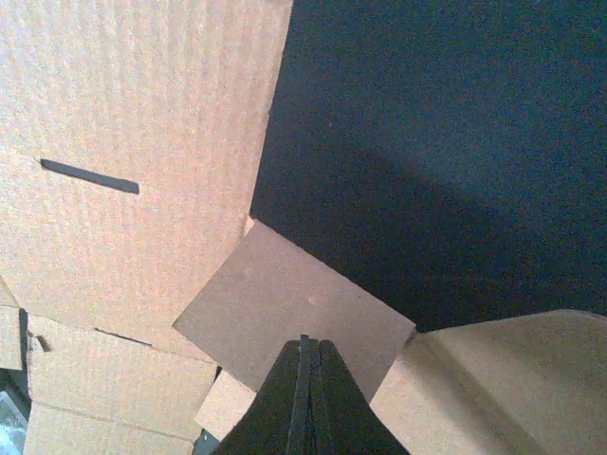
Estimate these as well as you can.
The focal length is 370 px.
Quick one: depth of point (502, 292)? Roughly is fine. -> 14 cm
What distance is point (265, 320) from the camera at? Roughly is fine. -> 10 cm
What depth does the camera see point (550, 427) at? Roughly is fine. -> 12 cm
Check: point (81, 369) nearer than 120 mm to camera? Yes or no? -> no
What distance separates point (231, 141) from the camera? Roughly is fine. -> 11 cm
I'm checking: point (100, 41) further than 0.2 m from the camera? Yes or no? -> no
